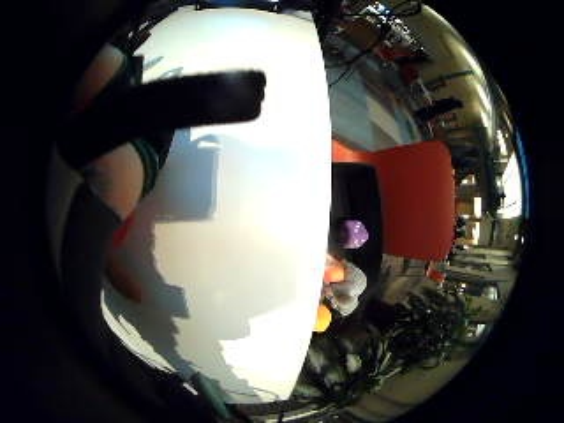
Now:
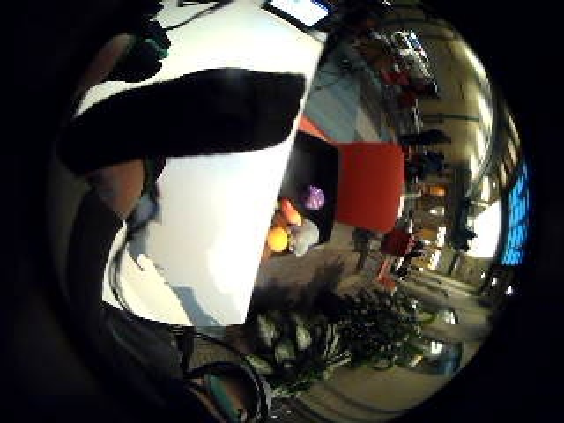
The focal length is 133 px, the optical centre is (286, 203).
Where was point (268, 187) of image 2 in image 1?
[290, 347]
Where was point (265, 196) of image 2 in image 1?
[288, 355]
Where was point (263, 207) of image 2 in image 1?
[288, 360]
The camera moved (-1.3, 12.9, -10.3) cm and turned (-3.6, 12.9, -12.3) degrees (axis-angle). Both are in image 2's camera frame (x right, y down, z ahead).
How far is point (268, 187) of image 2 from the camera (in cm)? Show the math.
Same point in image 1: (290, 347)
Lens distortion: too large to triangulate
Depth by eye: about 17.7 cm
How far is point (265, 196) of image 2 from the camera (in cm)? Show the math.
Same point in image 1: (288, 355)
Lens distortion: too large to triangulate
Depth by eye: about 17.7 cm
